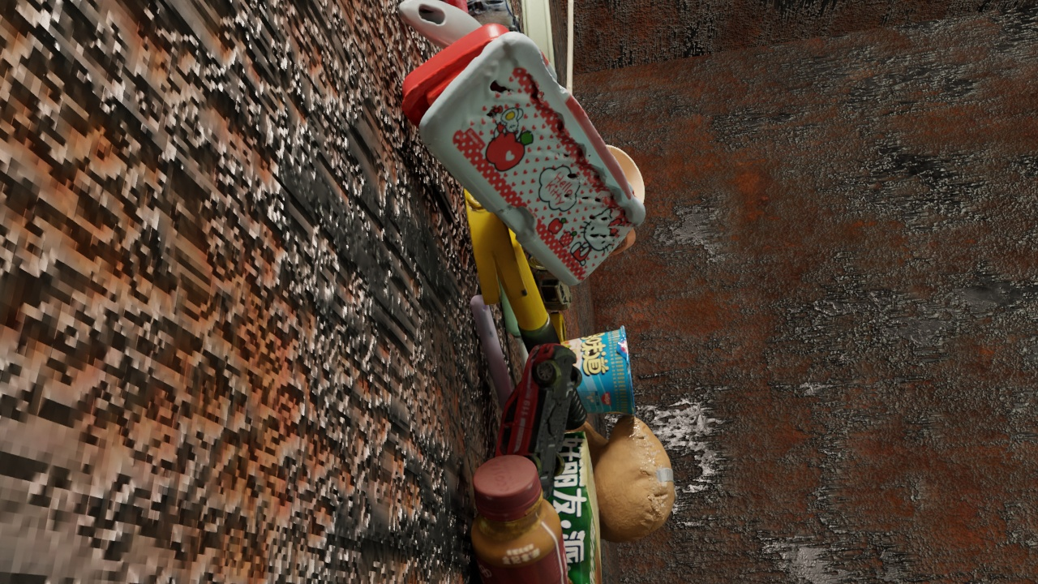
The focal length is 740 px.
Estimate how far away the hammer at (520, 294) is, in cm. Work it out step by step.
Edges: (473, 197), (568, 429)
Real span parallel to the image plane ≈ 21.1 cm
Span in the image = √((568 − 473)² + (429 − 197)²) = 251 px
Distance from the camera = focal length × real span ÷ span in the image = 740 × 21.1 ÷ 251 = 62.2 cm
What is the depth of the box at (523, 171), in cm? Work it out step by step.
Edges: (444, 49), (602, 262)
Real span parallel to the image plane ≈ 16.6 cm
Span in the image = √((602 − 444)² + (262 − 49)²) = 265 px
Distance from the camera = focal length × real span ÷ span in the image = 740 × 16.6 ÷ 265 = 46.4 cm
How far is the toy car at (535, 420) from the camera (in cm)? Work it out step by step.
Edges: (557, 343), (546, 497)
Real span parallel to the image plane ≈ 11.6 cm
Span in the image = √((557 − 546)² + (497 − 343)²) = 154 px
Distance from the camera = focal length × real span ÷ span in the image = 740 × 11.6 ÷ 154 = 55.7 cm
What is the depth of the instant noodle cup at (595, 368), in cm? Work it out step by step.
Edges: (598, 333), (619, 413)
Real span parallel to the image plane ≈ 9.0 cm
Span in the image = √((619 − 598)² + (413 − 333)²) = 83 px
Distance from the camera = focal length × real span ÷ span in the image = 740 × 9.0 ÷ 83 = 80.2 cm
